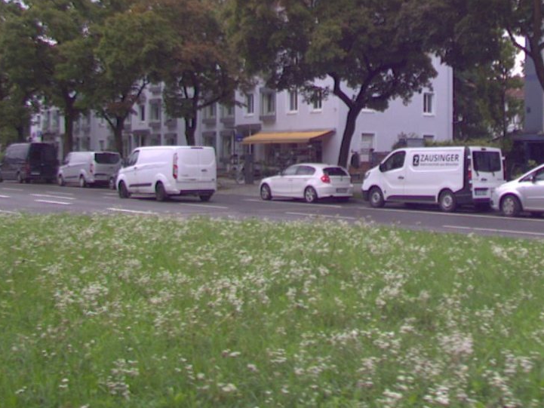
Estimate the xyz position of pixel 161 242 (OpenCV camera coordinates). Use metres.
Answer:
(-1.33, 0.45, 9.85)

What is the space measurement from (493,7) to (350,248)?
15.5m

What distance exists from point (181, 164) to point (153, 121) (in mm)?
37042

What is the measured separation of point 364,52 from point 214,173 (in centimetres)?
796

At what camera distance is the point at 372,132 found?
45.7 m

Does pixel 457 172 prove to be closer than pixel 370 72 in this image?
Yes

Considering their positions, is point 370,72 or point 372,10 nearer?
point 372,10

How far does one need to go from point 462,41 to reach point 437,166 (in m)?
8.15

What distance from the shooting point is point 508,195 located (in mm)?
19562

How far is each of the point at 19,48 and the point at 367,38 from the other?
3159 cm

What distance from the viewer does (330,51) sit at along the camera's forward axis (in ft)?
83.1

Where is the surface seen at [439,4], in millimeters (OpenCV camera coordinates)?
(5308, -6131, 23033)

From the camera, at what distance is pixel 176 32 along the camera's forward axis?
120 ft

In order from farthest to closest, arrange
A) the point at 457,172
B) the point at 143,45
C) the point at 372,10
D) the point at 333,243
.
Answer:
the point at 143,45, the point at 372,10, the point at 457,172, the point at 333,243

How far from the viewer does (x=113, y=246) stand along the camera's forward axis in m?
10.3

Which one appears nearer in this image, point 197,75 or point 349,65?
point 349,65

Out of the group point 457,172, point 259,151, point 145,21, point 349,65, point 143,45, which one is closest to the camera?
point 457,172

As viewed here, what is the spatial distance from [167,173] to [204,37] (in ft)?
39.2

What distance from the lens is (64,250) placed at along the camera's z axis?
34.5ft

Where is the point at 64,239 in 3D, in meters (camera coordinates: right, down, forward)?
(-2.76, 0.45, 10.97)

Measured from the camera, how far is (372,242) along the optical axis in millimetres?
9644

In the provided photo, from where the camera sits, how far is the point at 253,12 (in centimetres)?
2890

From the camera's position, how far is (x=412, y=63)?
31.9 m
